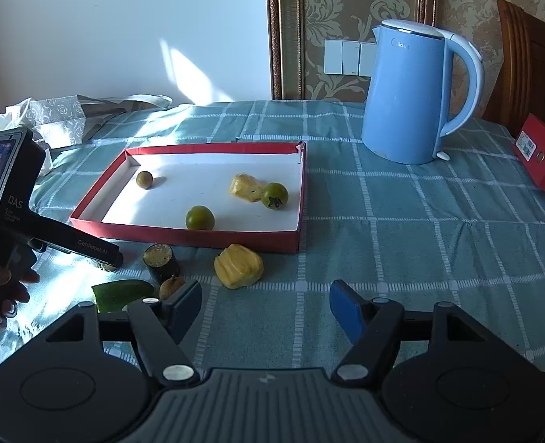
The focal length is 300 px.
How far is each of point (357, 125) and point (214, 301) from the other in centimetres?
44.7

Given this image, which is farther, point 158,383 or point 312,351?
point 312,351

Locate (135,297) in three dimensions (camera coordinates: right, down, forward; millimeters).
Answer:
(-141, 79, 278)

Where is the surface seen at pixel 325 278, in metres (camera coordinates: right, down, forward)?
(0.057, 0.061, 0.312)

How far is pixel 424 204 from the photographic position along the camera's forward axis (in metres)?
0.388

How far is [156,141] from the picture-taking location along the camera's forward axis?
54.4 centimetres

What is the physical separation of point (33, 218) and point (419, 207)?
448mm

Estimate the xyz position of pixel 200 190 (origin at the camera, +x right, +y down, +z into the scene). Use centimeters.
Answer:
(-10.4, -4.5, 42.2)

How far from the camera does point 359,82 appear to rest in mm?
671

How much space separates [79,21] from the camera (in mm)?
617

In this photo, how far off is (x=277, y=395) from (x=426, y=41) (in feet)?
1.508

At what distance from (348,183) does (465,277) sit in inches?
8.52

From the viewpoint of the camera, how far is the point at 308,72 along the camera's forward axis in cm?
66.4

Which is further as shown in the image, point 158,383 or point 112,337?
point 112,337

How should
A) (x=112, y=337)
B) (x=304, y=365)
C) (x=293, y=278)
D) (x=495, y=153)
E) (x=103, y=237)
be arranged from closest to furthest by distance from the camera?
(x=112, y=337), (x=304, y=365), (x=293, y=278), (x=103, y=237), (x=495, y=153)

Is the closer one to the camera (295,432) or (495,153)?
(295,432)

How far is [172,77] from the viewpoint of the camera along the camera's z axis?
2.527 ft

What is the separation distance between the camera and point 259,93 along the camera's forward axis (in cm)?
78.5

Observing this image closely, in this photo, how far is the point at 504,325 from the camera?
24.3 cm

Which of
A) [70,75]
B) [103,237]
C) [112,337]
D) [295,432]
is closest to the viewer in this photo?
[295,432]

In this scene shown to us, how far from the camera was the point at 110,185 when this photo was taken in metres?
0.433

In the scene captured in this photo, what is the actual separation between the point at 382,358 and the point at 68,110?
2.399ft

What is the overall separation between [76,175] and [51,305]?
30.0 centimetres
